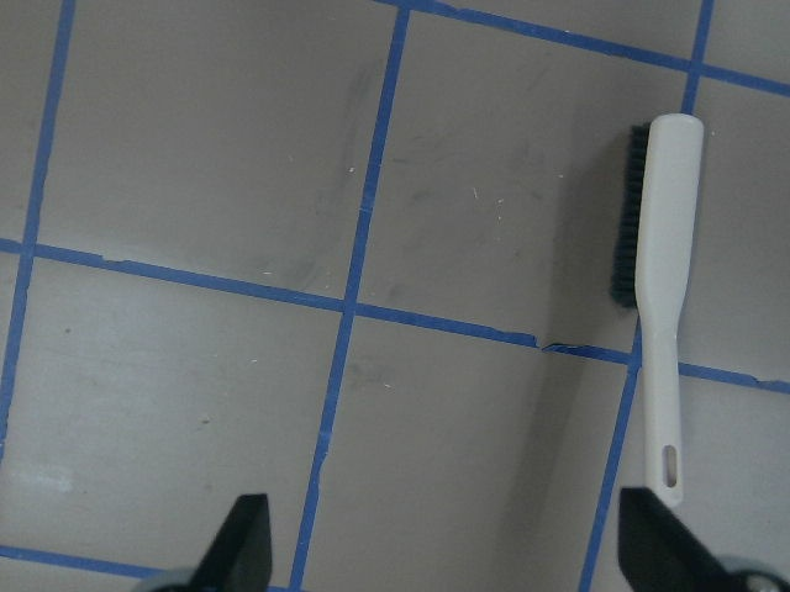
Question: For alignment with the brush, is a left correction of the hand required? (Y/N)
Answer: N

Question: Project the fingertip-to-brush vector onto the approach axis: how long is it? (Unit: cm)
Answer: 26.1 centimetres

